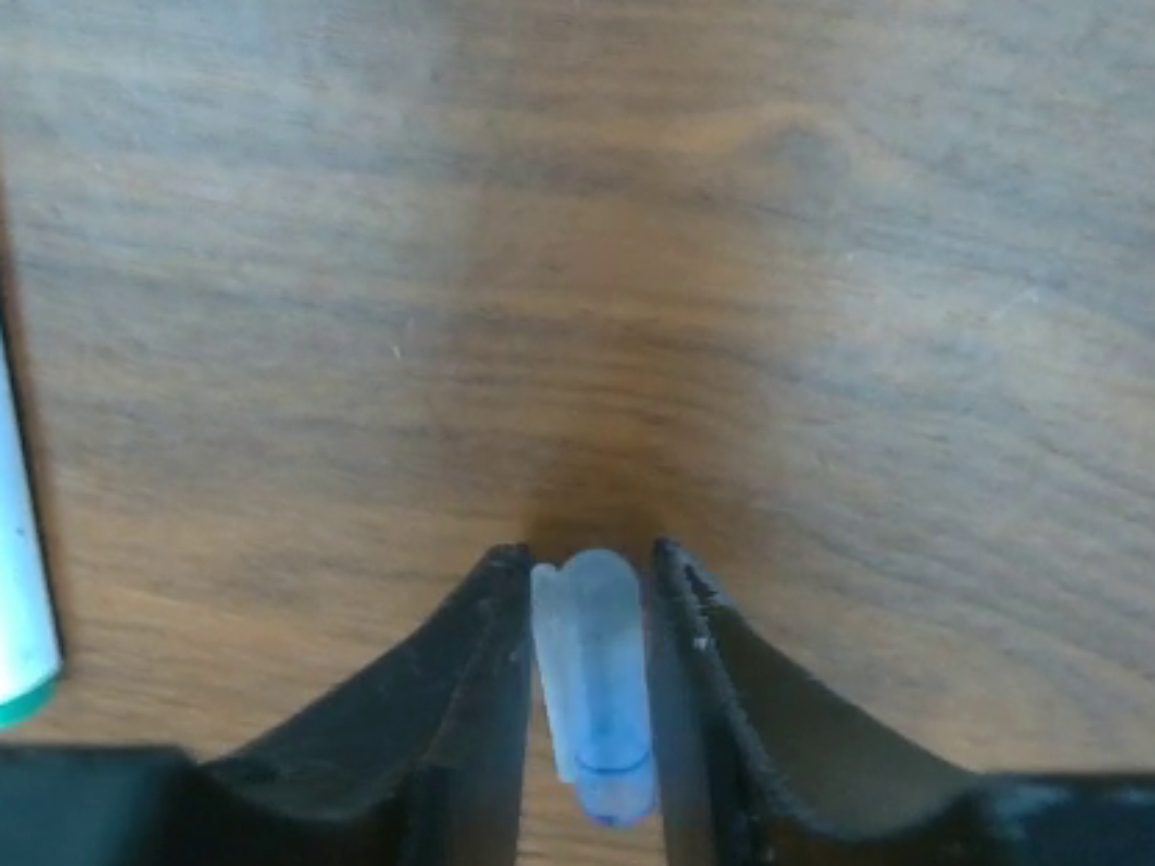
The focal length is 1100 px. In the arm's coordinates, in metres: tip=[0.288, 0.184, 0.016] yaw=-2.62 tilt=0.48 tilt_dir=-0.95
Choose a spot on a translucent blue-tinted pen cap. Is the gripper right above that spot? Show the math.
Translucent blue-tinted pen cap: at (589, 598)
Spot straight below the gripper: (586, 564)
Gap right in the picture ≈ 0.000 m
Gap up in the picture ≈ -0.004 m
Picture right, in the arm's axes = (cos(yaw), sin(yaw)) = (cos(-2.62), sin(-2.62)) = (-0.867, -0.498)
Picture up, in the arm's axes = (-sin(yaw), cos(yaw)) = (0.498, -0.867)
Move = gap right × picture right + gap up × picture up = 0.000 × (-0.867, -0.498) + (-0.004) × (0.498, -0.867) = (-0.002, 0.003) m
New position = tip + move = (0.288, 0.184) + (-0.002, 0.003) = (0.286, 0.187) m
Length of the move = √((-0.002)² + 0.003²) = 0.004 m
Lined up (within 0.02 m)? 0.004 < 0.02, so yes
